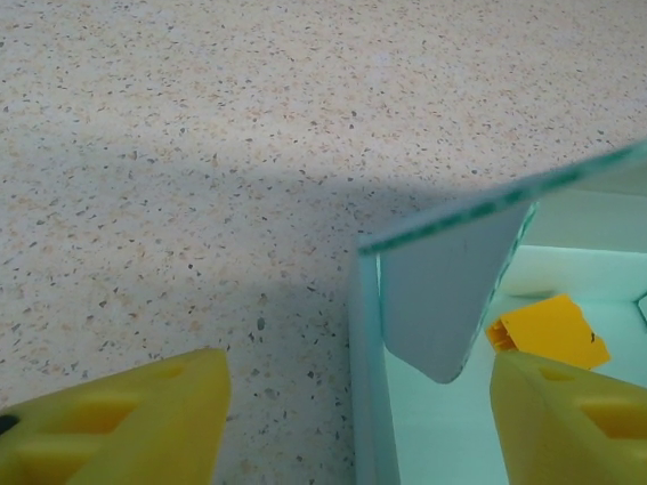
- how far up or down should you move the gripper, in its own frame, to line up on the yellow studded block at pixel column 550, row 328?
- Down: 5.6 cm
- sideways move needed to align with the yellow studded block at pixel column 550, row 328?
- Right: 8.1 cm
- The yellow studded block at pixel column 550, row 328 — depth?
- 18.7 cm
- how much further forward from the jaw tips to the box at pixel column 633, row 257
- 9.4 cm
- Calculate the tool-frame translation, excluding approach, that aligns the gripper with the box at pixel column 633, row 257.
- Right: 11.7 cm, down: 3.1 cm
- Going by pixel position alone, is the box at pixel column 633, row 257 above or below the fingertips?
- Above
